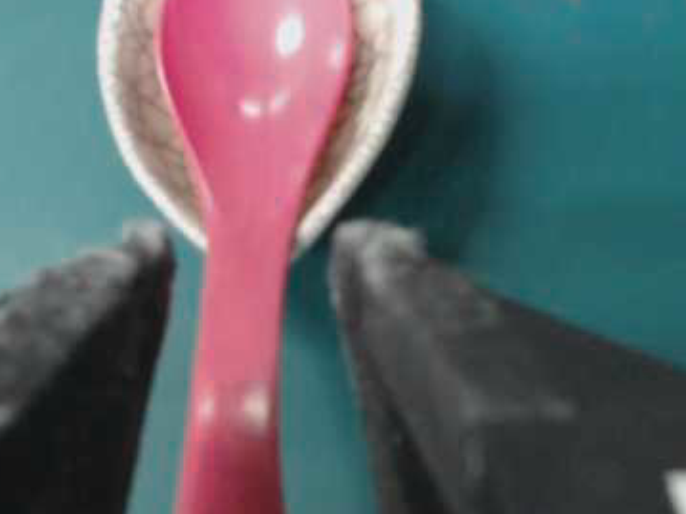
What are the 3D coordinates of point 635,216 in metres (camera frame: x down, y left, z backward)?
(-0.008, -0.055, -0.240)

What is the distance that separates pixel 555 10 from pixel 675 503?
0.644ft

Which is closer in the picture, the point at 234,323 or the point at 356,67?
the point at 234,323

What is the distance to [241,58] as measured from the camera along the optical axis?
0.242 m

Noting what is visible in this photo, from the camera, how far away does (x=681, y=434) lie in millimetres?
89

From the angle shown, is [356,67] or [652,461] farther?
[356,67]

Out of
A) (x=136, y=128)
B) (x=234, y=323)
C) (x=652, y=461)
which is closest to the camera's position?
(x=652, y=461)

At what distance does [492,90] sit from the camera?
0.257 meters

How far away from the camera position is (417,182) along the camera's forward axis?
0.817 ft

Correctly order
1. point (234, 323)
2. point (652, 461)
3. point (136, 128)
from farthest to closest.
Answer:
point (136, 128) > point (234, 323) > point (652, 461)

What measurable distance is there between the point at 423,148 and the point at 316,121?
3.0 cm

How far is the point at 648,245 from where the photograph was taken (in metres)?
0.237

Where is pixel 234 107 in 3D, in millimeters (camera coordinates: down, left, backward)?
(-29, 21, -236)

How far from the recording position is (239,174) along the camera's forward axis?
22.5cm

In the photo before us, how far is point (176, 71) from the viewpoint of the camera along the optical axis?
0.794 ft

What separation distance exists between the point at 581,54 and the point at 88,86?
10.6 cm

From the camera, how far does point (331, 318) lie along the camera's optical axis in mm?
237

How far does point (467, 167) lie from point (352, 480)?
0.222 ft

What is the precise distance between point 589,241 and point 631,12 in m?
0.055

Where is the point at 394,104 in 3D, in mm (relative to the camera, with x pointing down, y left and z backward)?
(-28, -9, -227)

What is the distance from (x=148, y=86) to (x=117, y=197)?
0.025m

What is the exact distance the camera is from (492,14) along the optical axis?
0.266 metres

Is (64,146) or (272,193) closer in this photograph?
(272,193)
